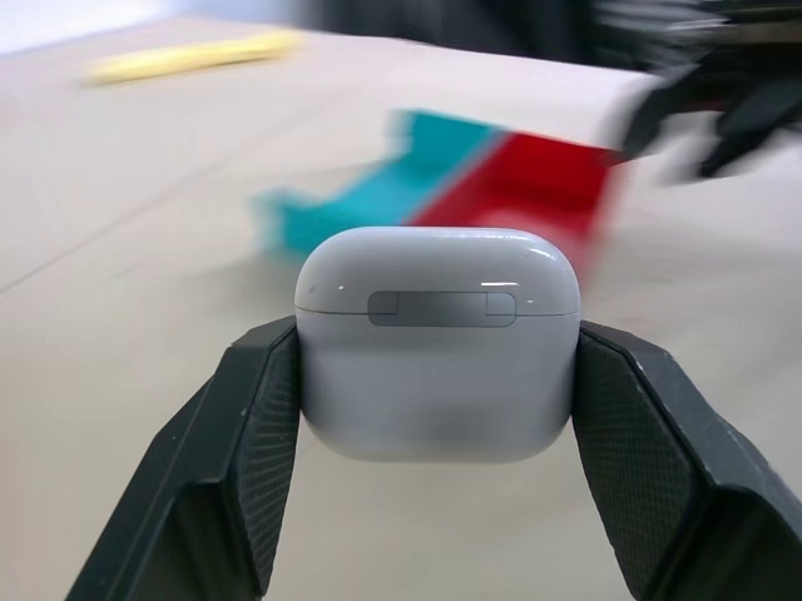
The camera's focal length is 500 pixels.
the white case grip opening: 4.9 cm.
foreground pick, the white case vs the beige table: The white case.
